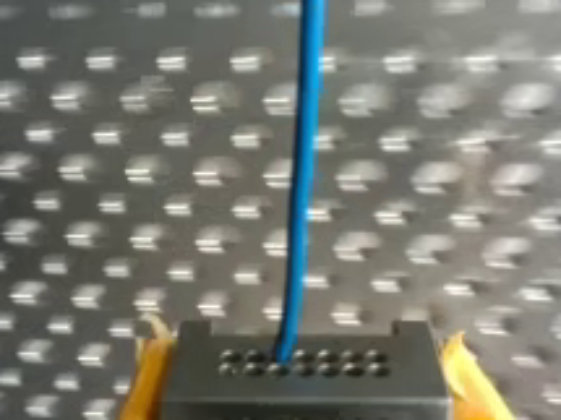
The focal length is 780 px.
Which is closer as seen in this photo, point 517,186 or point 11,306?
point 517,186

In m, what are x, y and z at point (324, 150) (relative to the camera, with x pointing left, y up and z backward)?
(-0.012, 0.016, -0.209)

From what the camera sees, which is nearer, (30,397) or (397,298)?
(397,298)

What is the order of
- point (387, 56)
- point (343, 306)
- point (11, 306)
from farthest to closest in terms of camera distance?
point (11, 306) → point (343, 306) → point (387, 56)

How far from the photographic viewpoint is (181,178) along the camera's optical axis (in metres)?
0.22

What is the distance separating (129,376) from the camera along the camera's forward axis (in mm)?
243

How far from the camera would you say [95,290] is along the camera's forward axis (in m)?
0.24

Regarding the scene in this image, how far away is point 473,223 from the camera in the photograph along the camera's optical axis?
20.7cm

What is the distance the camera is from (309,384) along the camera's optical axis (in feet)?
0.36

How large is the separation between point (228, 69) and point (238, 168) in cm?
2.6

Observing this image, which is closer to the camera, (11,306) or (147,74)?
(147,74)

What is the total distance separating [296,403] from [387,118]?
111 millimetres

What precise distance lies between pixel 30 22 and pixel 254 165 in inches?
2.78

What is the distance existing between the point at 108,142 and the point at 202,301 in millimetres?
53

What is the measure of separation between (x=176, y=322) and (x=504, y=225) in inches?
3.89

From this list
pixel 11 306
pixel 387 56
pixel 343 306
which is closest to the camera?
pixel 387 56

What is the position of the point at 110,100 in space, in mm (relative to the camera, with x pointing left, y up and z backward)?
(46, 30, -216)

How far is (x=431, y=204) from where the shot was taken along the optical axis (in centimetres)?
20.7

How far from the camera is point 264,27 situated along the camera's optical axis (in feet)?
0.66

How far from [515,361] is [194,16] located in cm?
12.7

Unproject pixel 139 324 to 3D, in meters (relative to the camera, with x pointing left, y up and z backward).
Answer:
(0.043, -0.035, -0.237)

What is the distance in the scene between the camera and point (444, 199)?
8.11 inches

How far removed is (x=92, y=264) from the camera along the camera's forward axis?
0.23 meters
